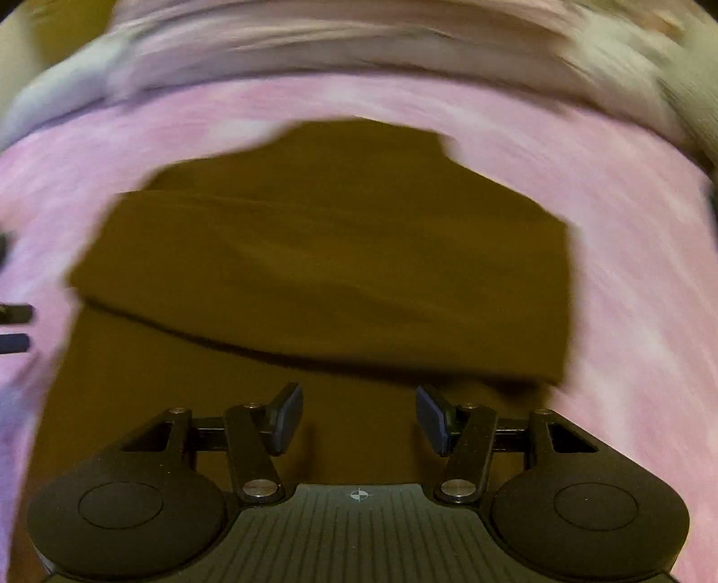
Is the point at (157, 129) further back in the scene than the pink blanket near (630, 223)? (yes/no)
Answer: yes
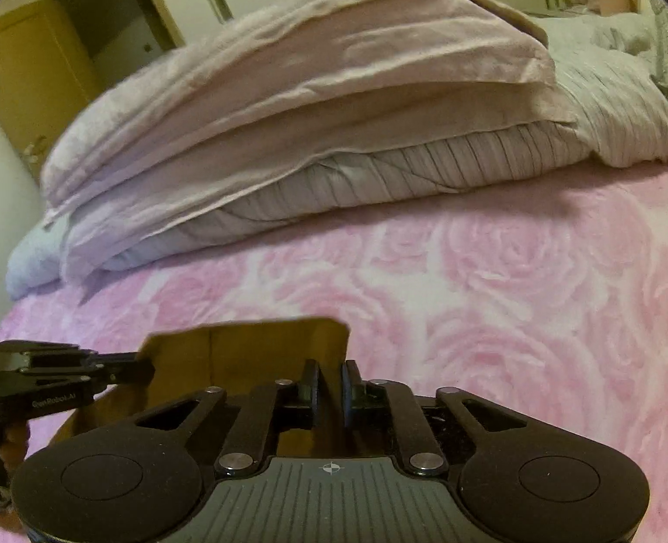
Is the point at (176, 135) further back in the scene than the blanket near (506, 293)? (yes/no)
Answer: yes
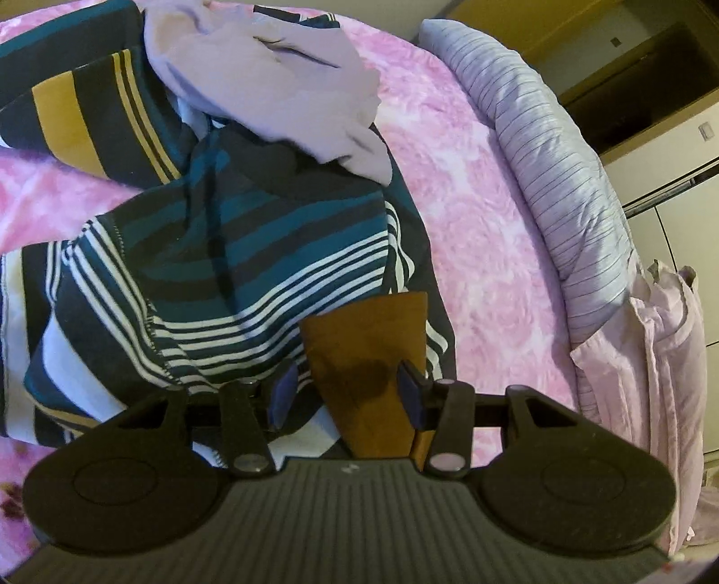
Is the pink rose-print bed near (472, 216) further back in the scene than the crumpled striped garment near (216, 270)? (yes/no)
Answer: yes
